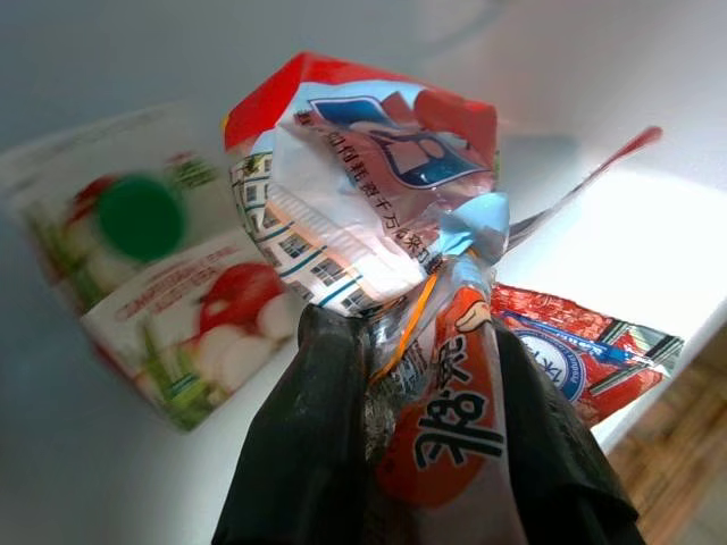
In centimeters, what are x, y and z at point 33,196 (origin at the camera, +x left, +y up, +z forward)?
(10.1, 2.3, 13.8)

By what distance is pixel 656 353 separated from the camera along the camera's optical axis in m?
0.09

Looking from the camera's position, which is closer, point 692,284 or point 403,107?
point 403,107

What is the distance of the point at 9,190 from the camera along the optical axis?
5.30 inches

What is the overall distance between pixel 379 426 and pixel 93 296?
128 millimetres

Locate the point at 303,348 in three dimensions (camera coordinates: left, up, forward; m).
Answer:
(0.011, -0.013, 0.081)

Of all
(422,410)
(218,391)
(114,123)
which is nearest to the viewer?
(422,410)

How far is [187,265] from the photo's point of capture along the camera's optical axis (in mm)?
165

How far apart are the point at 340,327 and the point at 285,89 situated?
0.05 meters

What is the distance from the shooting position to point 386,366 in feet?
0.27

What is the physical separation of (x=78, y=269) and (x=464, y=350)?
5.44 inches

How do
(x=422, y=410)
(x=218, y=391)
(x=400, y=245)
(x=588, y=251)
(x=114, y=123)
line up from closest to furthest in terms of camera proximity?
(x=422, y=410) < (x=400, y=245) < (x=114, y=123) < (x=218, y=391) < (x=588, y=251)

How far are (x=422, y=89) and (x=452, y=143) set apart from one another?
13 millimetres

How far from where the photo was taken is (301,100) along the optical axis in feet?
0.28

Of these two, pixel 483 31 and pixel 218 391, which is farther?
pixel 483 31

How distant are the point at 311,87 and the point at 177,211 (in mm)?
91

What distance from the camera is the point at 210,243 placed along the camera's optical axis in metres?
0.17

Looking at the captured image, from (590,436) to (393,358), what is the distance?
0.03 m

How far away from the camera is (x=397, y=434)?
0.07m

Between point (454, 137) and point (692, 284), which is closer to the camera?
point (454, 137)

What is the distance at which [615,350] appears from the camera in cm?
9.2

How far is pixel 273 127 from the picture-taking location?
8.7 centimetres

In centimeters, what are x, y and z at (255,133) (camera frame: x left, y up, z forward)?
(2.2, 2.6, 8.8)
